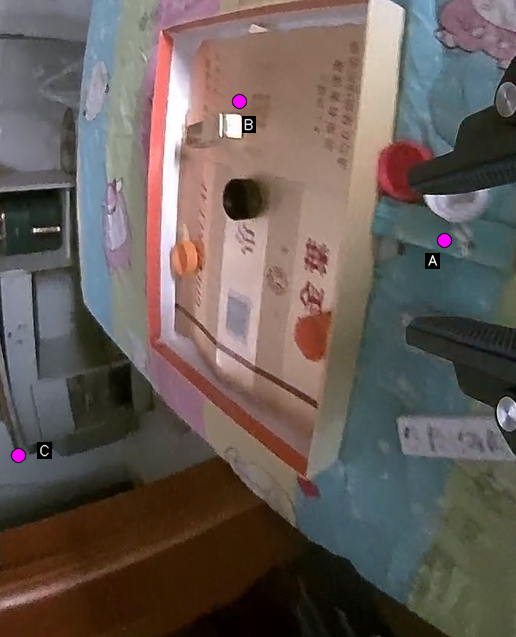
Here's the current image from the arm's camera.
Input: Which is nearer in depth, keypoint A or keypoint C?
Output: keypoint A
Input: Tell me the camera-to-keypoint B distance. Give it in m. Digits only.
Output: 0.315
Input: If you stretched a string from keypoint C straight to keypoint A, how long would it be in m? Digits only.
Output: 2.198
